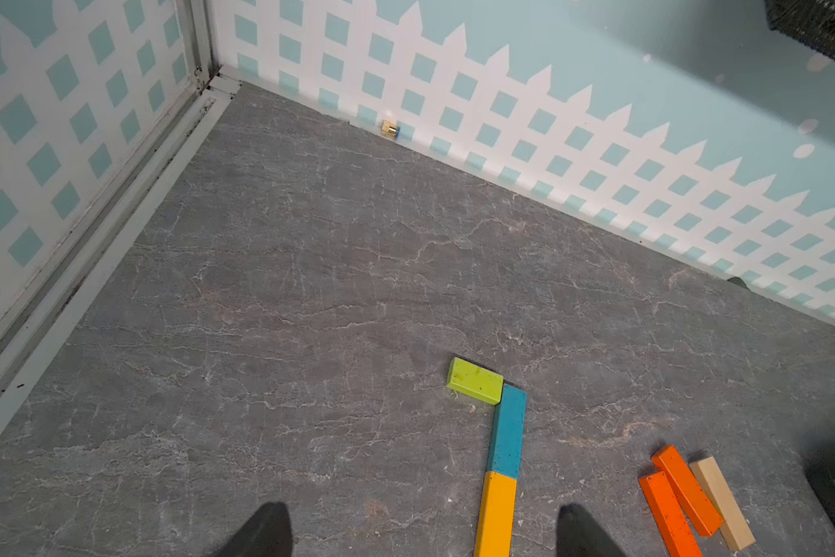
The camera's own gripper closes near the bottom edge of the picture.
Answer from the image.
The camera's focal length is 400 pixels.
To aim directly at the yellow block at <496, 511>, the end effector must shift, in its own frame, down.
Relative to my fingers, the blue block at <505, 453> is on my right.
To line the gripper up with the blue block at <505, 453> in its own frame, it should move 3.4 inches right and 9.1 inches down.
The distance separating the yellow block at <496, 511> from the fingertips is 13.0 inches.
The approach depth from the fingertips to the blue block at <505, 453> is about 9.4 inches.
